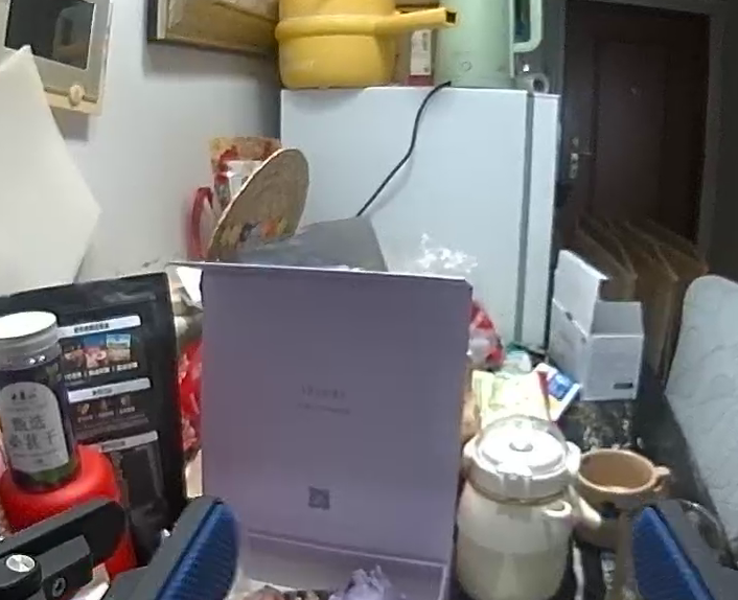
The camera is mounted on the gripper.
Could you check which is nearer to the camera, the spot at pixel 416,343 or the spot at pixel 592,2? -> the spot at pixel 416,343
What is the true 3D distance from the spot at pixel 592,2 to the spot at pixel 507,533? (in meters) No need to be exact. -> approximately 3.86 meters
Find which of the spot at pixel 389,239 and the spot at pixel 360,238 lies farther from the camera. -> the spot at pixel 389,239
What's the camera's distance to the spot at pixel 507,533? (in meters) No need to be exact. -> approximately 0.47 meters
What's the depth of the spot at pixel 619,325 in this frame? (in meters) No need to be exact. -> approximately 0.88 meters
